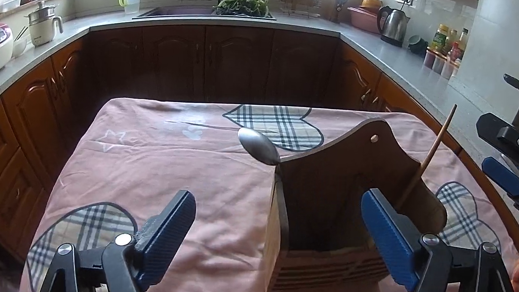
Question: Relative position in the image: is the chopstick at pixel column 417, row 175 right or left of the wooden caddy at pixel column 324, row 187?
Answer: right

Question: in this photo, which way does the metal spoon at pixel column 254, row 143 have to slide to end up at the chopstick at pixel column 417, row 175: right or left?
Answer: right

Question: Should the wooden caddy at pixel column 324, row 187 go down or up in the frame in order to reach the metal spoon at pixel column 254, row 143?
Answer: up

